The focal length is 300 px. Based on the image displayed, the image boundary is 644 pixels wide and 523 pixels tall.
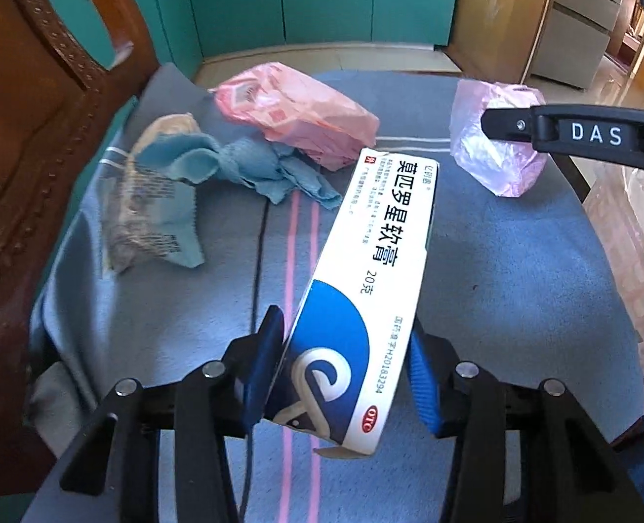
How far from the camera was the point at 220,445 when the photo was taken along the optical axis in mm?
55

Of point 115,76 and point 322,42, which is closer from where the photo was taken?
point 115,76

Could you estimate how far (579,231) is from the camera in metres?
0.17

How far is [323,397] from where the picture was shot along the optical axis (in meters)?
0.09

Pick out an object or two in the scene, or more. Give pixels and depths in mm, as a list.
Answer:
- blue rag (252, 166): 206 mm
- printed wrapper (149, 215): 173 mm
- grey-blue towel (499, 294): 157 mm

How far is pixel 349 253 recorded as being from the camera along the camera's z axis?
0.12m

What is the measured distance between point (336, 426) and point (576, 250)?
20.2 centimetres

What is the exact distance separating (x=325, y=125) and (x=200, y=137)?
0.09 metres

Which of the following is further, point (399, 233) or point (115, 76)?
point (115, 76)

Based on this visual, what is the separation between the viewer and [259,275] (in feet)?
0.58

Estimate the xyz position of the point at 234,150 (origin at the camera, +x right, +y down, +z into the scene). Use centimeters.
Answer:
(-6.4, -7.9, 20.2)

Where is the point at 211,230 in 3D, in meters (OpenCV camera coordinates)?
(-0.075, -0.020, 0.194)

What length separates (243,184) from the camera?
0.696 feet

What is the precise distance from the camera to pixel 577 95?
1130 mm

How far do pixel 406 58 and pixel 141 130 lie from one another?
142.3cm

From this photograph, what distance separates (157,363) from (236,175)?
0.14 meters

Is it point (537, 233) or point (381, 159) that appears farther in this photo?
point (537, 233)

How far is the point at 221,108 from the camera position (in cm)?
19.9
